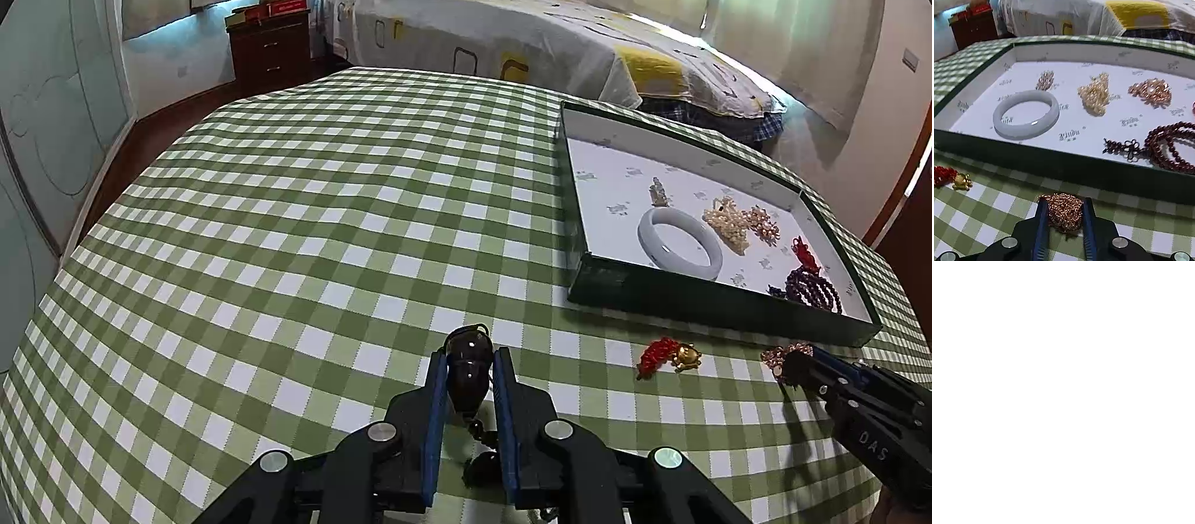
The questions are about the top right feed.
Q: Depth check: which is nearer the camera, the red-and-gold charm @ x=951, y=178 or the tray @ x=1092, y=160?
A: the tray
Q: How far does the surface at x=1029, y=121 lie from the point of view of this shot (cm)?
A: 20.1 cm
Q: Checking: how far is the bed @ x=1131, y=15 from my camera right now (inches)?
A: 18.4 in
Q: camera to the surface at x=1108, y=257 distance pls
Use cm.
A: 6.6 cm
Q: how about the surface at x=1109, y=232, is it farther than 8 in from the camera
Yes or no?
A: no
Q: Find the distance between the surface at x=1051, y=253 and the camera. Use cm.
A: 10.8 cm
